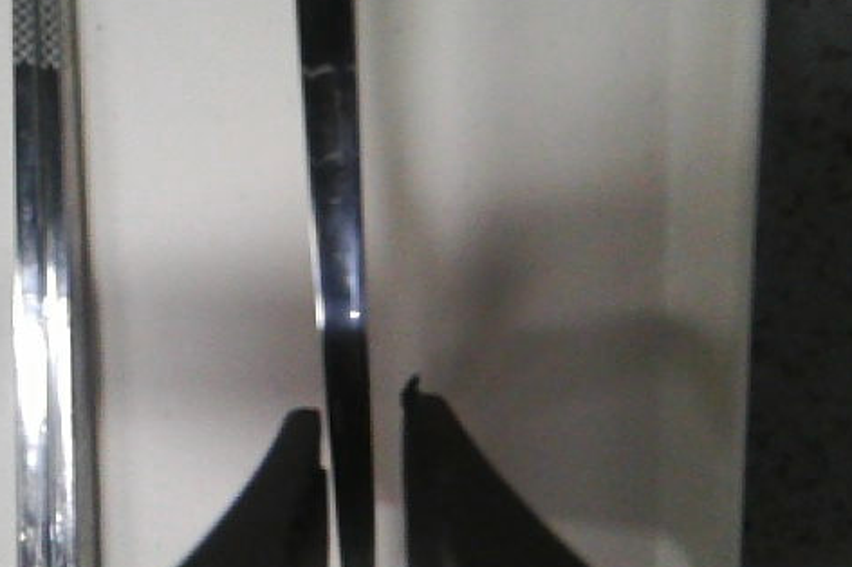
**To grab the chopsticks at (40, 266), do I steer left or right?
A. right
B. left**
B. left

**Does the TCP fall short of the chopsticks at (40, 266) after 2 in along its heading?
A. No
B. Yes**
A. No

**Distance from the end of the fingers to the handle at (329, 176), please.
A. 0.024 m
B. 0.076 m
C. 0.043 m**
C. 0.043 m

